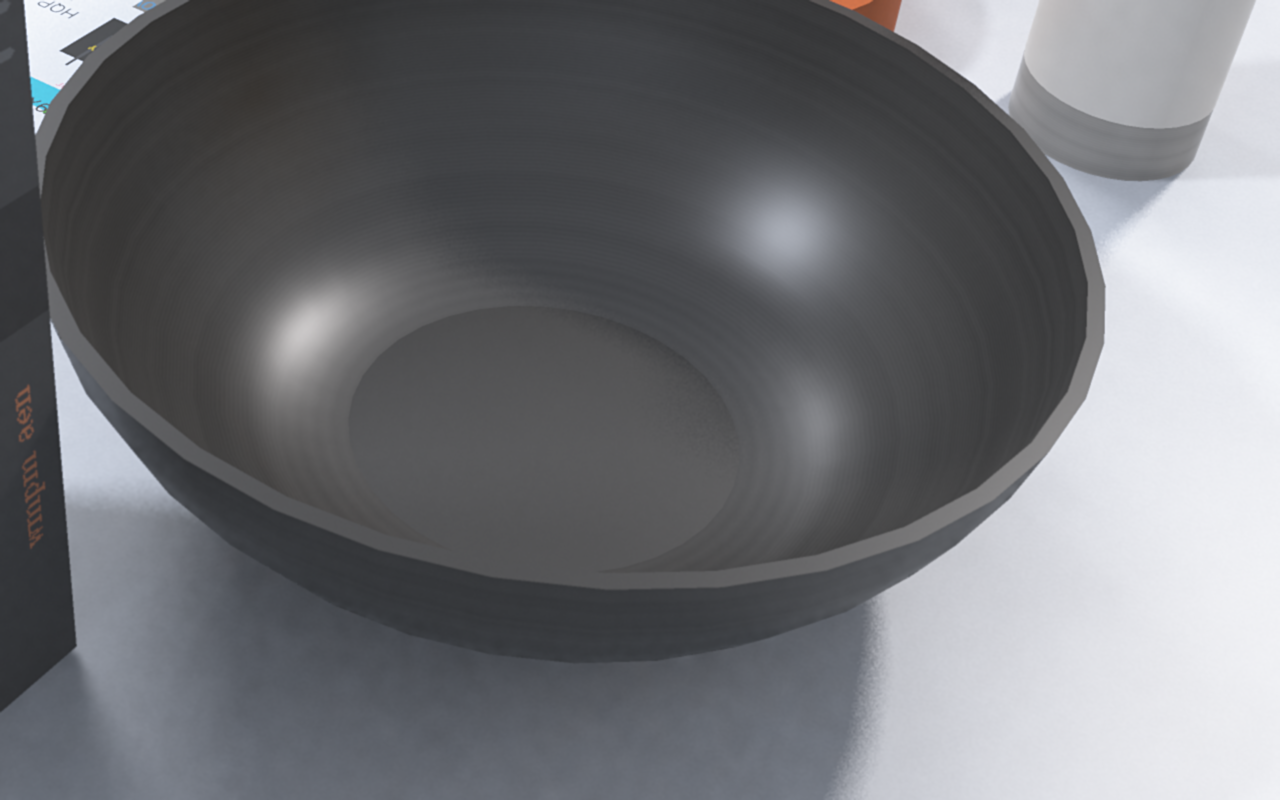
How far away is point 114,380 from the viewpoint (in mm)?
279

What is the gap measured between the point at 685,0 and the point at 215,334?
11.8 centimetres

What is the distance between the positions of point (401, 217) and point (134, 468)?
0.08 metres

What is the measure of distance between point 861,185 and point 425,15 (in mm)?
93

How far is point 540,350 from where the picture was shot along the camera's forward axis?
0.38m

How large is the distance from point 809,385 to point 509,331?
59 mm

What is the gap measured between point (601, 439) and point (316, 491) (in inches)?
2.15

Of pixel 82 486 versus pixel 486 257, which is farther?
pixel 486 257

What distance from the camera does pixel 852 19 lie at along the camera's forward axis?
0.38 metres

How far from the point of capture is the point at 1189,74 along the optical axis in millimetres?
443

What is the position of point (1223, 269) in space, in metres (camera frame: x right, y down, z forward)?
(0.131, -0.029, 0.439)

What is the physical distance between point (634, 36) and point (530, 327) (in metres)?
0.07

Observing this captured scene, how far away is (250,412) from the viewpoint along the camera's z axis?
0.35 meters

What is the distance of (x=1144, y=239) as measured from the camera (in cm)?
44.4

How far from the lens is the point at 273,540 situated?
0.893ft

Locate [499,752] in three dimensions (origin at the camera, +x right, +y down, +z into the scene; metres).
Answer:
(-0.022, 0.056, 0.311)

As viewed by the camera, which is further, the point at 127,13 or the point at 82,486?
the point at 127,13

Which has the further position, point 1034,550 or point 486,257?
point 486,257

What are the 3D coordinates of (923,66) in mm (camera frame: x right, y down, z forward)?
(54, -64, 376)

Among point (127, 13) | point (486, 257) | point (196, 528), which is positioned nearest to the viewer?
point (196, 528)

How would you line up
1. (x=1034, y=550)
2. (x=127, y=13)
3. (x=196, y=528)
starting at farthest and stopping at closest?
(x=127, y=13) → (x=1034, y=550) → (x=196, y=528)

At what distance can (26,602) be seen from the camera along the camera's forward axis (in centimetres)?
29.6

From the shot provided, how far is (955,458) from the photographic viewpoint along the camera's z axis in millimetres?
337
